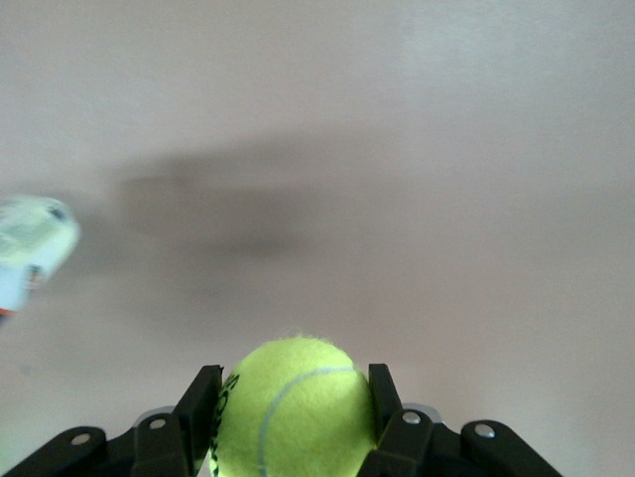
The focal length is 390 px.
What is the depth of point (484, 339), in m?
0.466
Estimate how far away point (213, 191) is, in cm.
43.6
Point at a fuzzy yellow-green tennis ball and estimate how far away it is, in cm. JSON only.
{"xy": [294, 416], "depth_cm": 11.7}
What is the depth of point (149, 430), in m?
0.108
